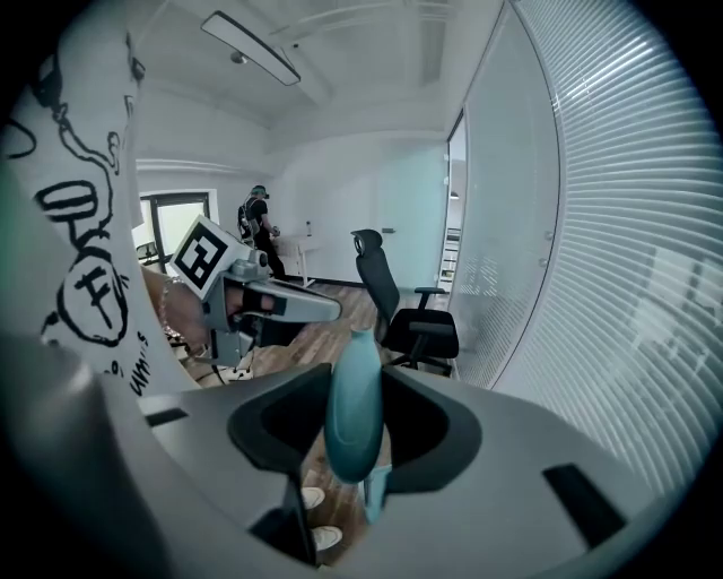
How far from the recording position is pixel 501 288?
0.760 m

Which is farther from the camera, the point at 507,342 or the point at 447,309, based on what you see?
the point at 447,309

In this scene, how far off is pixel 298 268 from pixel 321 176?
166.8cm

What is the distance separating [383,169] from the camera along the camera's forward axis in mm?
2292

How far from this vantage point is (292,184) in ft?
8.967

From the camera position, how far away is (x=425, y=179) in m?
2.193

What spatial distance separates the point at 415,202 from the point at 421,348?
7.197ft

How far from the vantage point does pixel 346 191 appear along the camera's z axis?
8.393 ft

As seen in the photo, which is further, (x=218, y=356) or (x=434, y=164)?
(x=434, y=164)

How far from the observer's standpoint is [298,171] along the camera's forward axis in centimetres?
261.7

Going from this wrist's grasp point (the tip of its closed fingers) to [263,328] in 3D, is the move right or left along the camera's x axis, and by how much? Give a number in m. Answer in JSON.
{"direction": "left", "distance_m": 0.118}

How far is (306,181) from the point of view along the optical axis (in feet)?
8.704

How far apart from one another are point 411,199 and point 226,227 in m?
3.080

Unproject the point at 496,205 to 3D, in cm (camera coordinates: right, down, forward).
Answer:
(83.5, -48.7, 81.5)

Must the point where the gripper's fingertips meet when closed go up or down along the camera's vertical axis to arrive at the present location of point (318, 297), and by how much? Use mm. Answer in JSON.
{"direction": "up", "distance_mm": 39}

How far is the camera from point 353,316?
2264 millimetres

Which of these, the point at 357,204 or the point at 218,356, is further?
the point at 357,204

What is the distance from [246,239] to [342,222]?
1.570m

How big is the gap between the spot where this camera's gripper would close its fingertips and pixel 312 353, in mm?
1666

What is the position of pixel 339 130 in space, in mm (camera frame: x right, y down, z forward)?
(-338, -2541, 2211)

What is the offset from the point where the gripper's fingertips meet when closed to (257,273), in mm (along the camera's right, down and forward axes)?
(-114, -67, 74)

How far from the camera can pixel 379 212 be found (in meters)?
2.545

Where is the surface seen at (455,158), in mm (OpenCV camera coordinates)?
(1435, -1887, 1992)

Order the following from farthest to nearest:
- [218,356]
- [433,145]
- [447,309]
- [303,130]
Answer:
[303,130] → [433,145] → [447,309] → [218,356]

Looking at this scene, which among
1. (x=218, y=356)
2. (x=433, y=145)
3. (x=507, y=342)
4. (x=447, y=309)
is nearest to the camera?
(x=218, y=356)

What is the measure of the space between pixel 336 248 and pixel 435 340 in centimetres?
236.2

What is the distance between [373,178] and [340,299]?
6.557 ft
